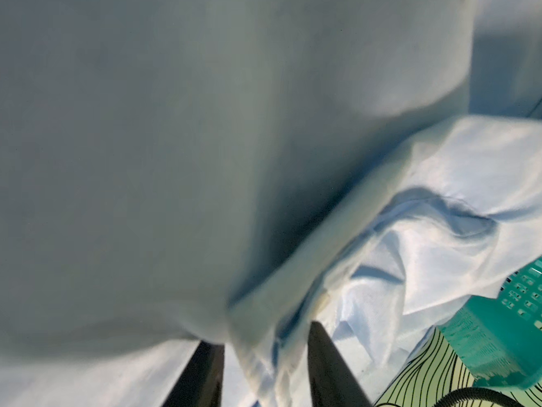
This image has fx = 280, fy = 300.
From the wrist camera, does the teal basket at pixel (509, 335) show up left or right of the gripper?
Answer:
The teal basket at pixel (509, 335)? right.
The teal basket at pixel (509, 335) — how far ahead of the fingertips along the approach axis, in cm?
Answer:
Approximately 11.0 centimeters.
